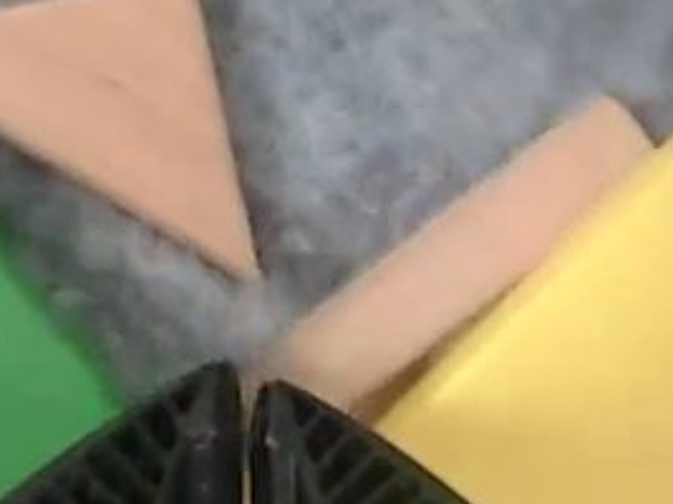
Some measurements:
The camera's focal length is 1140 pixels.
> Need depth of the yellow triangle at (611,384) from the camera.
Depth: 5.2 in.
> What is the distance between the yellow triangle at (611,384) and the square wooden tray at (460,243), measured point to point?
That's roughly 0.9 in.
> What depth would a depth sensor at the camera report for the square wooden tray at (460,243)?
Estimated at 5.3 in.
